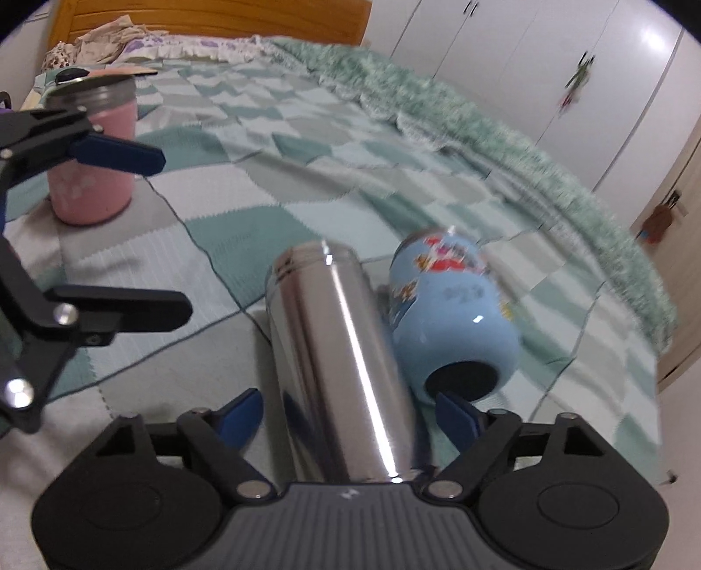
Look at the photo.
I'm wondering how far the toppled steel flask seen at <337, 364> is from the surface at <285, 450>. [inches] 2.1
Could you tell me how far apart the surface at <519, 74> and the surface at <495, 460> really are? [inches] 88.6
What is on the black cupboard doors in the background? The cupboard doors are white, not black.
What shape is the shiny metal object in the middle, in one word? Cylinder
Estimate depth: the surface at <147, 389>. [inches] 5.5
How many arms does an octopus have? An octopus has eight arms.
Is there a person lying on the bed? No, nobody is visible on the bed.
